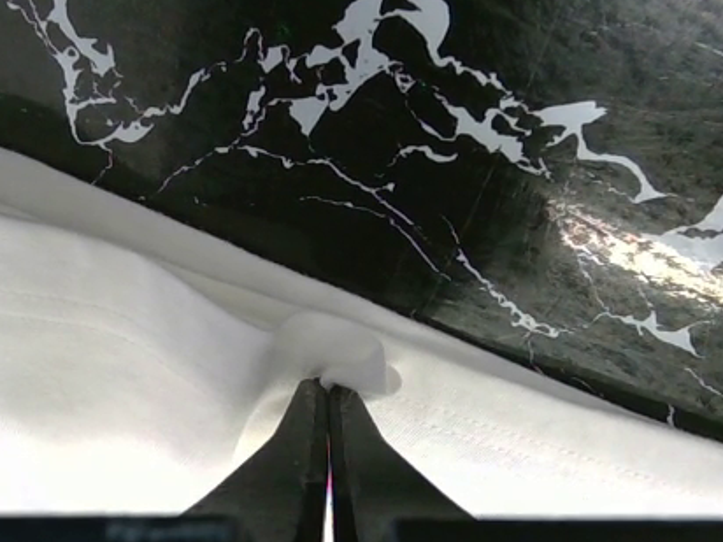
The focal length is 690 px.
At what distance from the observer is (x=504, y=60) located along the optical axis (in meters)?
0.110

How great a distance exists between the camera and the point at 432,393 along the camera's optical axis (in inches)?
5.76

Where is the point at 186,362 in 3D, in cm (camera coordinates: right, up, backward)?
(-3.7, -1.9, -14.4)

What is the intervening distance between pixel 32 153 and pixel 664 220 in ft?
0.383

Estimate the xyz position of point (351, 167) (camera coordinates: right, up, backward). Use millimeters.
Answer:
(-2, 18, -123)

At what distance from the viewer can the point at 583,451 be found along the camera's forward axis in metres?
0.150

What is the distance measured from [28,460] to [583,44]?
15.1cm

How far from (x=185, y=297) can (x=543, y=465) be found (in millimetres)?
87

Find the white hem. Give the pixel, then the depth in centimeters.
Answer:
[85,356], 14.6 centimeters

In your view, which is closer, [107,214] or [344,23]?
[344,23]

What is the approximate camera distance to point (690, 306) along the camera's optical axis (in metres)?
0.129

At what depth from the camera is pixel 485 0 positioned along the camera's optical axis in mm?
105

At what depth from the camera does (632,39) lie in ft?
0.346

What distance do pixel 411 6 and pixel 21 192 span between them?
8.0 cm

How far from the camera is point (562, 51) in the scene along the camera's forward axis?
0.353 feet

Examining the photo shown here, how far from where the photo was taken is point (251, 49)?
0.114 m

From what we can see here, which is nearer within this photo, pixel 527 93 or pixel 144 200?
pixel 527 93
